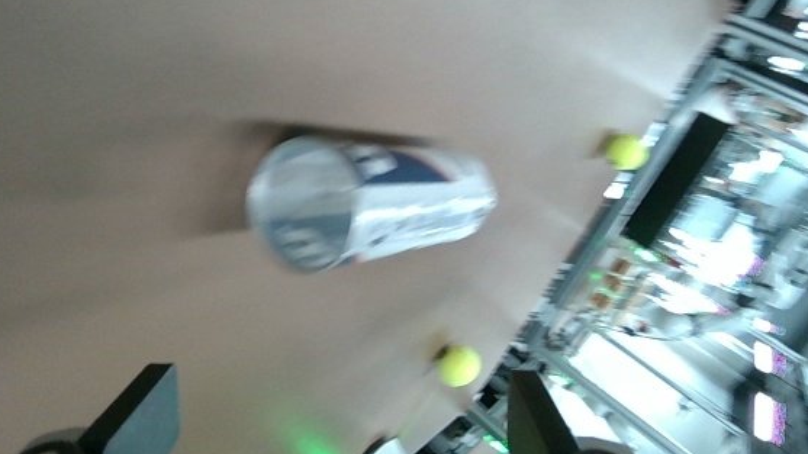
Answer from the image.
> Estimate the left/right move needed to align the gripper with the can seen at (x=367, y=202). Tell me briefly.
Estimate: 0.4 centimetres right.
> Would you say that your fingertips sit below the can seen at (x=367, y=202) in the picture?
Yes.
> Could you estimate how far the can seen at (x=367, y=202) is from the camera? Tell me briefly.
Roughly 30.1 centimetres from the viewpoint.
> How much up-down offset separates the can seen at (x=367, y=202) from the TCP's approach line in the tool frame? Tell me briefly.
Nudge it 4.2 centimetres up.
